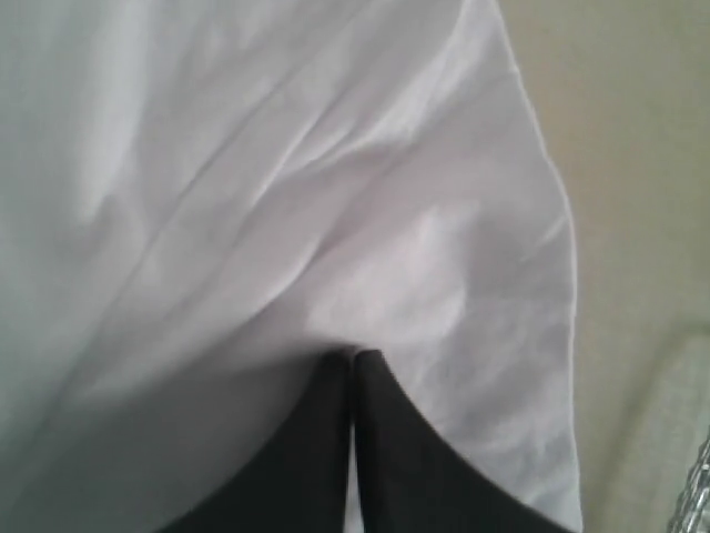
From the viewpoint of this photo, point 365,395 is 0.10 meters away.
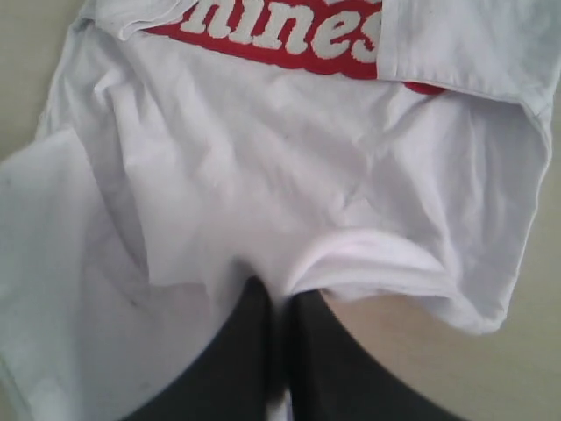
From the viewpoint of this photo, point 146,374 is 0.29 meters away.
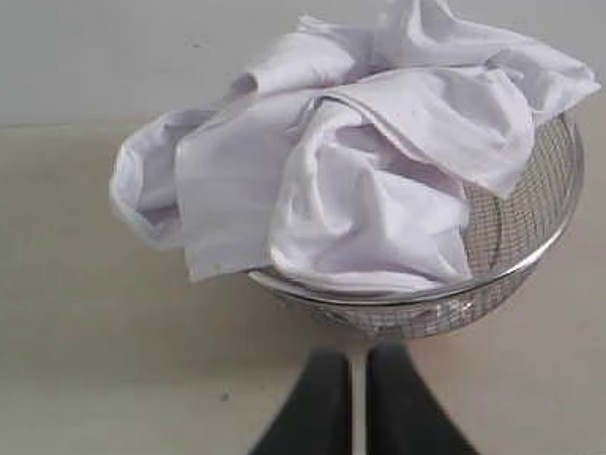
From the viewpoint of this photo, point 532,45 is 0.47 meters away.
